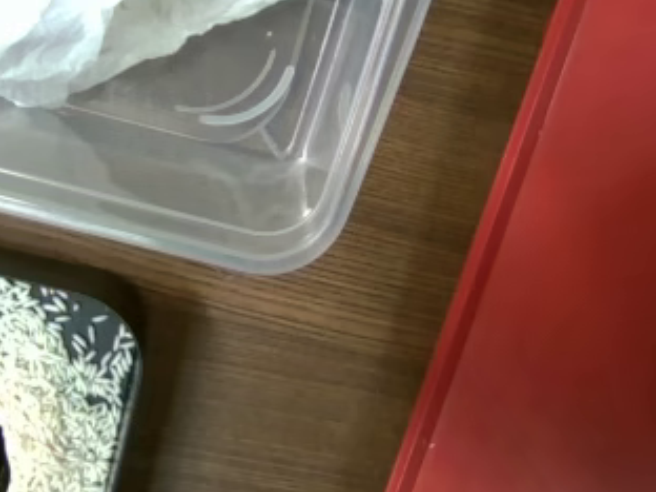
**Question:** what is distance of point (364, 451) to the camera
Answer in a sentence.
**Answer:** In camera coordinates, point (364, 451) has a depth of 290 mm.

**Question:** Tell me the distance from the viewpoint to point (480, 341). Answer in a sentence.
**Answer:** In this image, the depth of point (480, 341) is roughly 275 mm.

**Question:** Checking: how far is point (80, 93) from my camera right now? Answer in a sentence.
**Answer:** The distance from the camera to point (80, 93) comes out to 240 mm.

